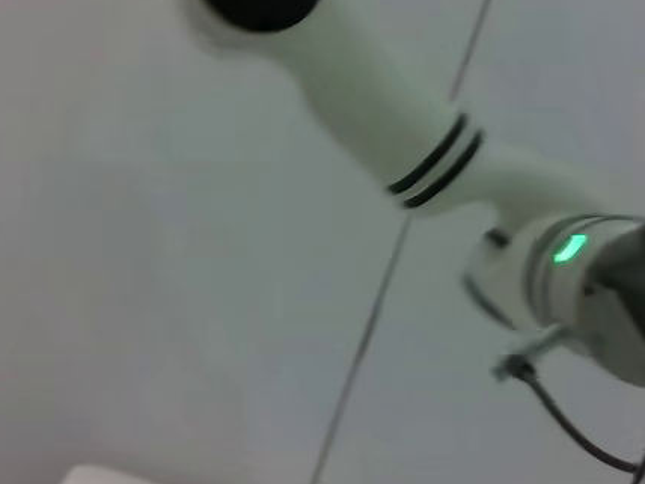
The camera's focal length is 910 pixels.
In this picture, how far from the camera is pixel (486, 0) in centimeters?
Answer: 72.3cm
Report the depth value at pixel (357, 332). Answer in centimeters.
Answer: 73.7cm
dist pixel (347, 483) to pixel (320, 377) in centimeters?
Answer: 9.2cm
